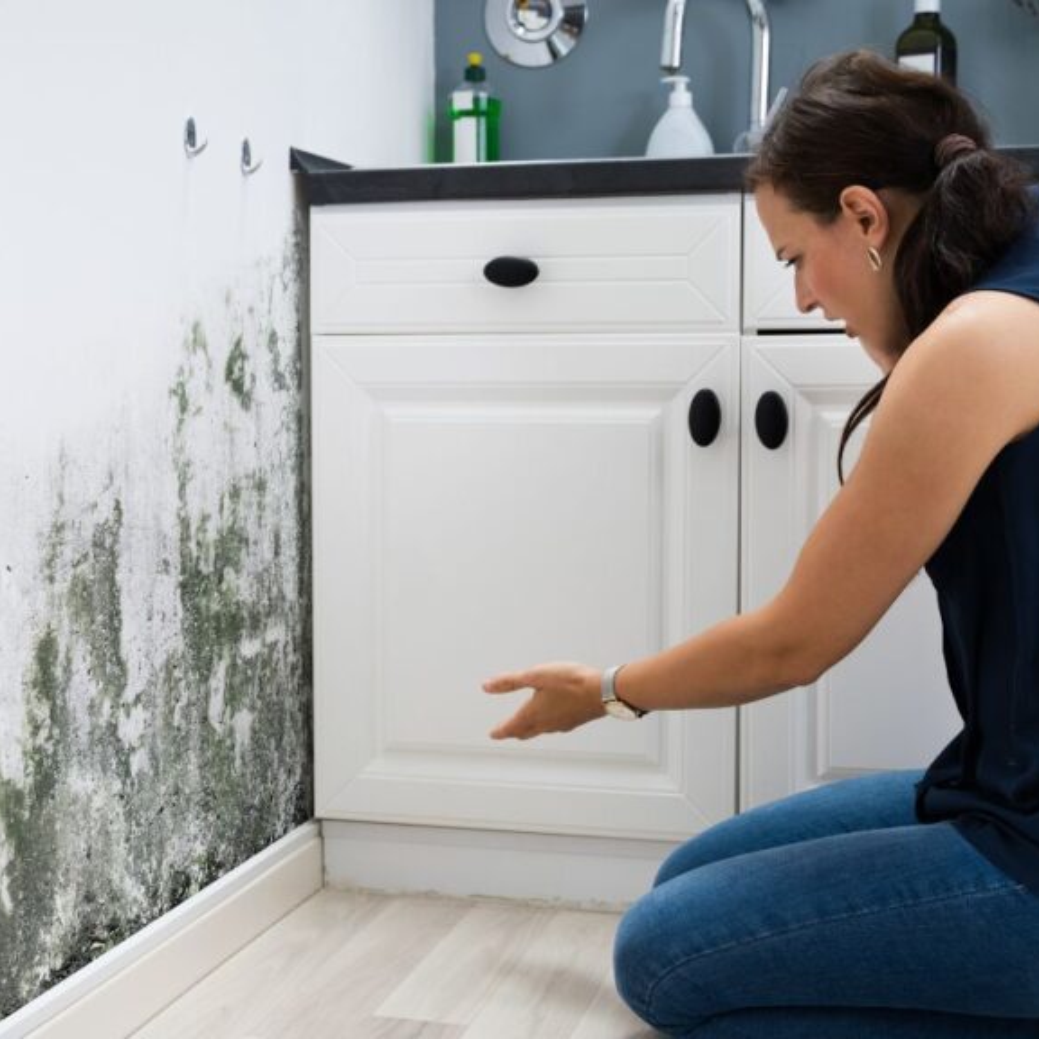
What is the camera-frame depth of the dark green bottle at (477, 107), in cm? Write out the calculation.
Opposite edges: (473, 51), (473, 164)
Physical size across the view: about 16.9 cm
Size in the image = 164 - 51 = 113 px
Focal length: about 1740 px
Distance = focal length * physical size / size in the image = 1740 * 16.9 / 113 = 260.2 cm
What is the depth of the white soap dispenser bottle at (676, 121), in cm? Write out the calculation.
Opposite edges: (680, 74), (680, 158)
Physical size across the view: about 12.0 cm
Size in the image = 158 - 74 = 84 px
Distance = focal length * physical size / size in the image = 1740 * 12.0 / 84 = 248.6 cm
